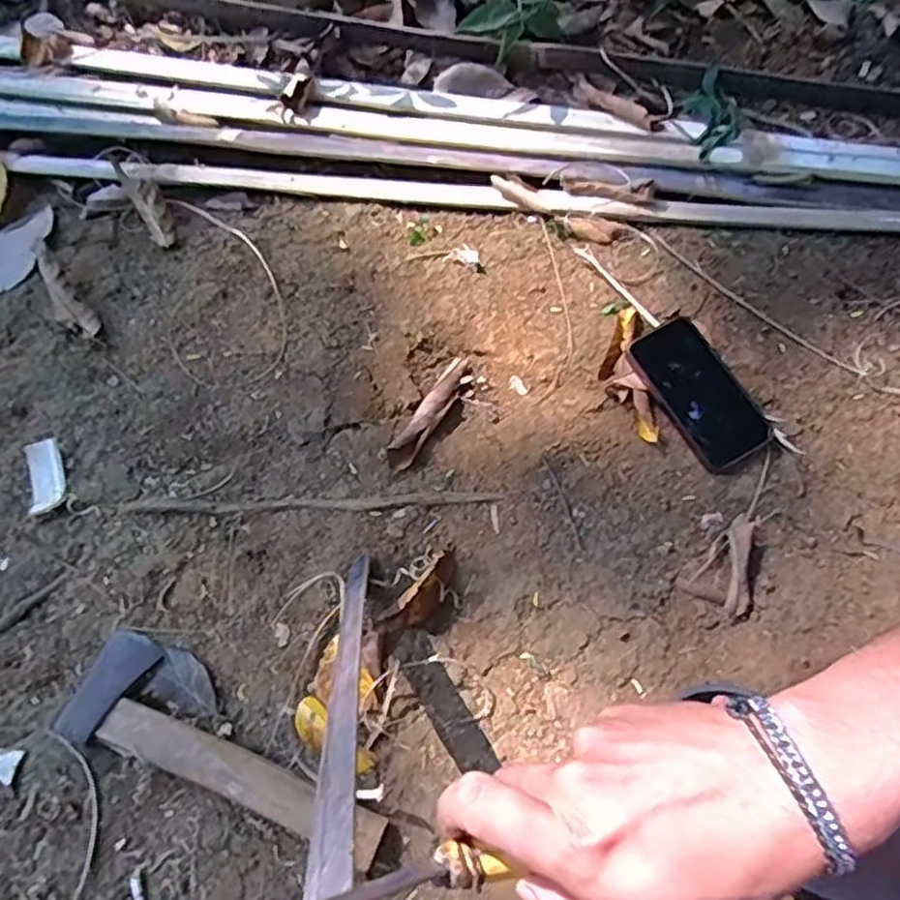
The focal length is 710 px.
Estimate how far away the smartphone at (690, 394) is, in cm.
66.1
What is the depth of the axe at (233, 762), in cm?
55.9
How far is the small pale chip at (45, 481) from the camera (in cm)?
65.4
